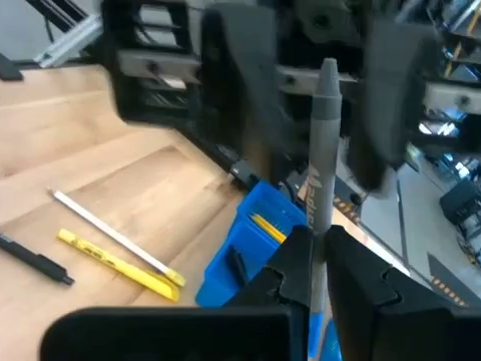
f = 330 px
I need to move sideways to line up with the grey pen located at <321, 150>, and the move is 0.002 m left.
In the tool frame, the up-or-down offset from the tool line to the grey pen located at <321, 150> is 0.032 m up.
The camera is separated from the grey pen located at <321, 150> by 0.091 m.
